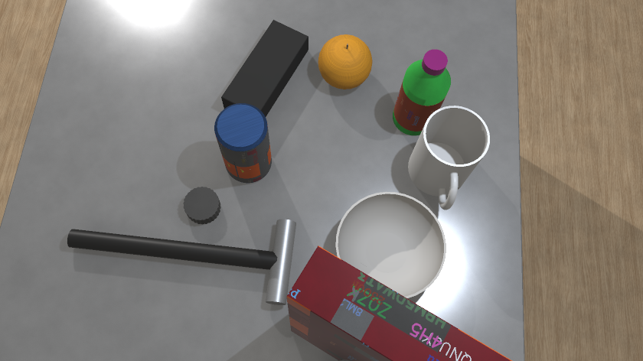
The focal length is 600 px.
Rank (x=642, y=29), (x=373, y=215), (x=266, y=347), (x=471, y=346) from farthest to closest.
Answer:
(x=642, y=29) → (x=373, y=215) → (x=266, y=347) → (x=471, y=346)

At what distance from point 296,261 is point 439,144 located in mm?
268

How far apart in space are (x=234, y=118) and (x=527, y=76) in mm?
1231

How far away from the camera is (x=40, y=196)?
32.54 inches

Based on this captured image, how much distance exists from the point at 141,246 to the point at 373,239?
0.309 metres

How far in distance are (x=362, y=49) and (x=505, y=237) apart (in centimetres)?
33.1

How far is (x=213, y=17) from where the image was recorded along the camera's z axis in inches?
36.86

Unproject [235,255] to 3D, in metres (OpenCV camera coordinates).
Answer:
(-0.112, 0.098, 0.781)

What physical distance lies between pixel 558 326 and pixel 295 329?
996 millimetres

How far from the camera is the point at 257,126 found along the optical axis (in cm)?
74.0

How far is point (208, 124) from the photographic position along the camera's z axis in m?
0.873

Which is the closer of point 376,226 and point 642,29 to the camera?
point 376,226

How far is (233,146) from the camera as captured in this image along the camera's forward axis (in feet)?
2.394

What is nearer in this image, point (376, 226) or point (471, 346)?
point (471, 346)

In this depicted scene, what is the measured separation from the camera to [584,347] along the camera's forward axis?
1.466 meters

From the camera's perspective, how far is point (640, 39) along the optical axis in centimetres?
178.5

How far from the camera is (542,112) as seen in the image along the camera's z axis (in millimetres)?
1689

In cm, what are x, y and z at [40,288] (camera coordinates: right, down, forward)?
(-36.7, 14.2, 78.3)

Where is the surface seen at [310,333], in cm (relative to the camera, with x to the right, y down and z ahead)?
(-1.2, 17.0, 66.6)

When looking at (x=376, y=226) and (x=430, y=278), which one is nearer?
(x=430, y=278)

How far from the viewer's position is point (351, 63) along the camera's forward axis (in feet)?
2.749

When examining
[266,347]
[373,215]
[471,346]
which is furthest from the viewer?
[373,215]

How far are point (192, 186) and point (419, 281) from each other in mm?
338
